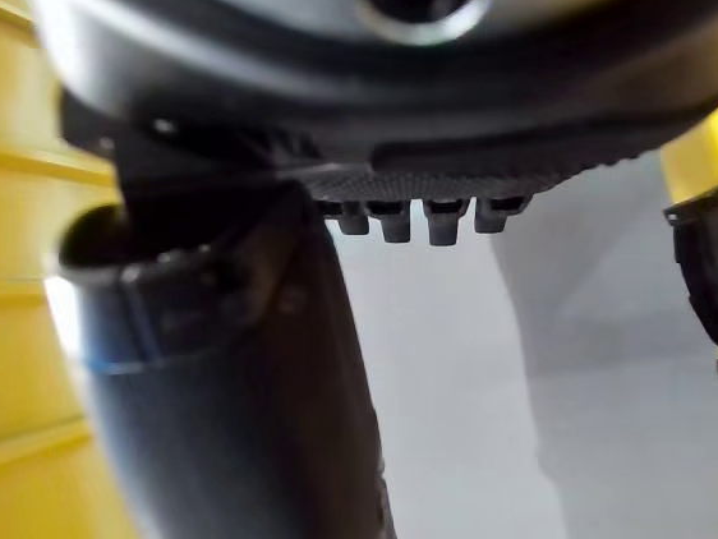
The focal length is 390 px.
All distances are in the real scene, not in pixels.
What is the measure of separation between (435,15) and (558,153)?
47 mm

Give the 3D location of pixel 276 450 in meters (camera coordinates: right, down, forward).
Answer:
(-0.010, 0.023, 0.049)

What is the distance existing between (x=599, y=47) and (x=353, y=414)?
86 millimetres

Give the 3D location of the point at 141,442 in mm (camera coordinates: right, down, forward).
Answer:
(-24, 19, 44)

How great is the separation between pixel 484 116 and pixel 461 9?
0.022 m

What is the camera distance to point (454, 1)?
80 mm

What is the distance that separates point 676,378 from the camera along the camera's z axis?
17.4 centimetres

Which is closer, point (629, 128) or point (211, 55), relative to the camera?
point (629, 128)

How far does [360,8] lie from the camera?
0.081 metres

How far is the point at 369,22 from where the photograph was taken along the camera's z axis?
83 mm

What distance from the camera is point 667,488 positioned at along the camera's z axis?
17.7cm

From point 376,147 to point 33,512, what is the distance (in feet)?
0.486

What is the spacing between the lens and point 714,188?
0.115 meters

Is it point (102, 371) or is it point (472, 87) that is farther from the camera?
point (472, 87)

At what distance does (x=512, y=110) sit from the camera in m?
0.089

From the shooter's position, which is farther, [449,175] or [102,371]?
[449,175]

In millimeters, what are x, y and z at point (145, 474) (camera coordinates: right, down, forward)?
(-25, 24, 46)

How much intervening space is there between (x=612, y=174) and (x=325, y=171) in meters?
0.156

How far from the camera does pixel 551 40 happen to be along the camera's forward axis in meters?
0.082

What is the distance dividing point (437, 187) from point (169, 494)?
94mm

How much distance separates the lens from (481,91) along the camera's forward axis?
89 mm
